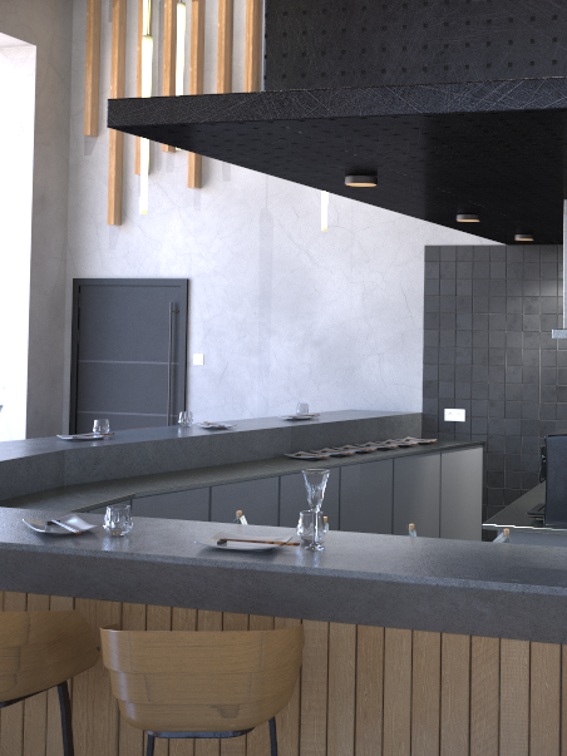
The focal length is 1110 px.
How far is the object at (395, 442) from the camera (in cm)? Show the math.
Edge pixels: (376, 446), (424, 441)
Physical size ≈ 32.3 cm
Size in the image = √((424 − 376)² + (446 − 441)²) = 48 px
Depth = focal length × physical size / size in the image = 1110 × 32.3 / 48 = 746.9 cm
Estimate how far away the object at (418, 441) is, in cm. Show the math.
Edge pixels: (397, 442), (436, 438)
Physical size ≈ 27.3 cm
Size in the image = √((436 − 397)² + (442 − 438)²) = 39 px
Depth = focal length × physical size / size in the image = 1110 × 27.3 / 39 = 777.0 cm
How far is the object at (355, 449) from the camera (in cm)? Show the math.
Edge pixels: (334, 452), (376, 446)
Physical size ≈ 27.1 cm
Size in the image = √((376 − 334)² + (452 − 446)²) = 42 px
Depth = focal length × physical size / size in the image = 1110 × 27.1 / 42 = 716.2 cm
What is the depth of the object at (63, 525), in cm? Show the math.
Edge pixels: (30, 529), (93, 524)
Physical size ≈ 19.7 cm
Size in the image = √((93 − 30)² + (529 − 524)²) = 63 px
Depth = focal length × physical size / size in the image = 1110 × 19.7 / 63 = 347.1 cm
